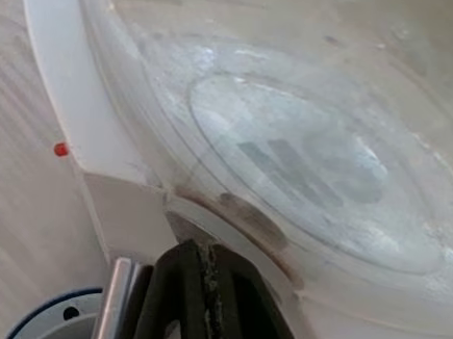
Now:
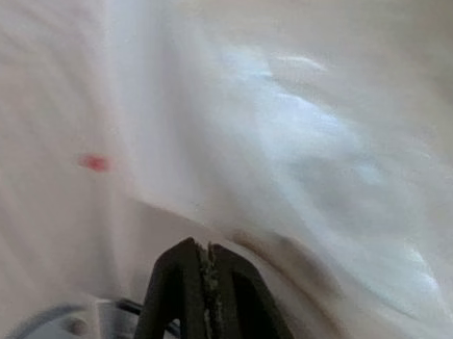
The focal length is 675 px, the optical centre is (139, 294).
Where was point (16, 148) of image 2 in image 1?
out of view
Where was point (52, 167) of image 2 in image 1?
[34, 163]
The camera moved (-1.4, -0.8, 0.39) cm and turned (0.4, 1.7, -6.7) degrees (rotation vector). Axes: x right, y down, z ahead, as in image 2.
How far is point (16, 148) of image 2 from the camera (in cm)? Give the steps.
Same point in image 1: out of view, so can't triangulate
Depth ≈ 38.4 cm
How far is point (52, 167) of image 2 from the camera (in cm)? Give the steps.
Same point in image 1: (34, 163)
Lens distortion: small
Without the rotation = (34, 163) rotated by (-0.4, -1.7, 6.7) degrees = (29, 155)
Shift in x = 29 - 52 = -23 px
Pixels from centre = 29 - 139 = -110 px
Depth = (focal length × move right - pixels from centre × move ahead) / shift = (675 × (-1.4) - (-110) × 0.39) / (-23) = (-945 - (-42.9)) / (-23) = -902.1 / (-23) = 39.2 cm
